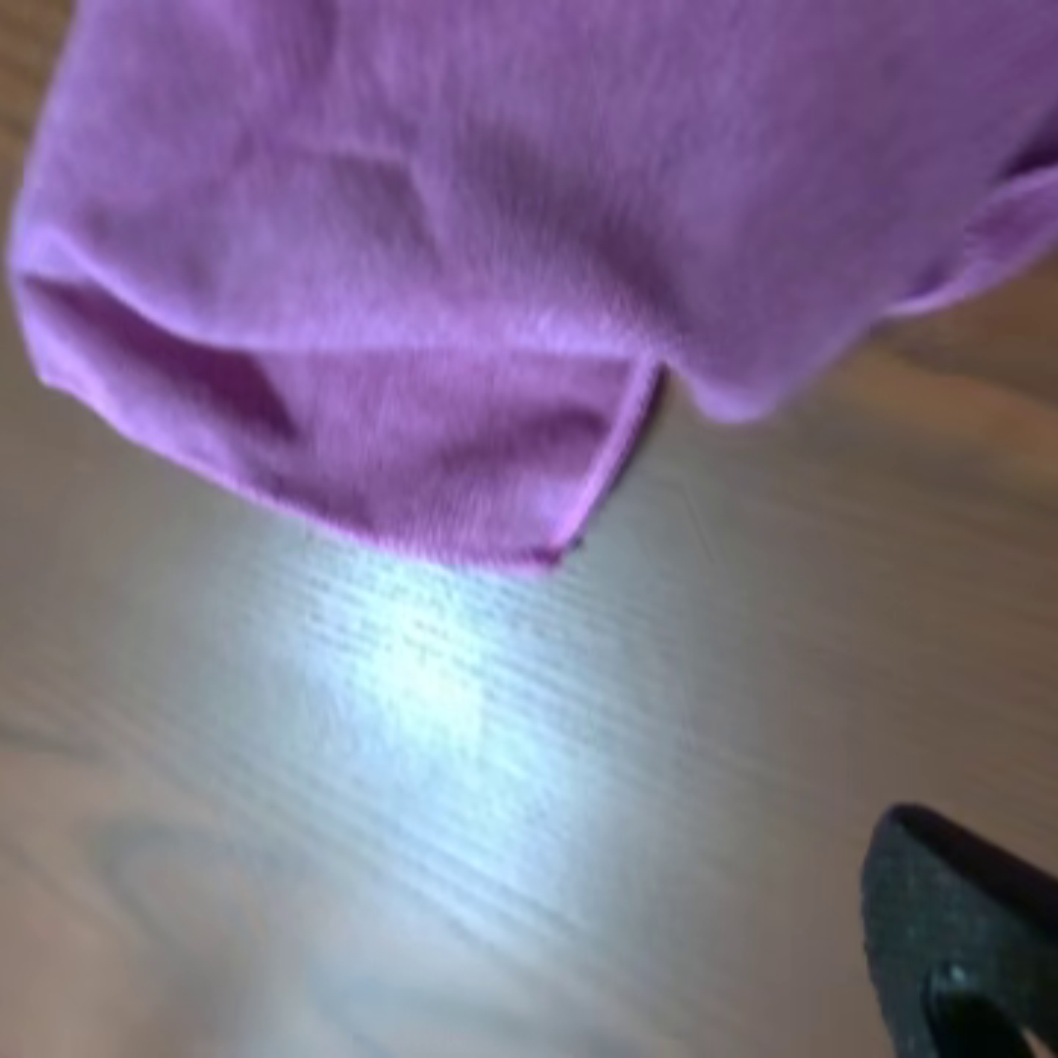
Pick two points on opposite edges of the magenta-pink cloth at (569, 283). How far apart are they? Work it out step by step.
True span ≈ 21.9 cm
Edge pixels: (13, 283), (991, 283)
Span in the image = 991 - 13 = 978 px
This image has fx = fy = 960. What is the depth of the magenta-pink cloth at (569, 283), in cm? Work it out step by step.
Depth = focal length * true span / span in the image = 960 * 21.9 / 978 = 21.5 cm
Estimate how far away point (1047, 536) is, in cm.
18.8
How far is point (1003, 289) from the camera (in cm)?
18.1
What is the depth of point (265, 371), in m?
0.245
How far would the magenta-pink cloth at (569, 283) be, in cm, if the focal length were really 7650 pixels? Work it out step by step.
Depth = focal length * true span / span in the image = 7650 * 21.9 / 978 = 171.3 cm
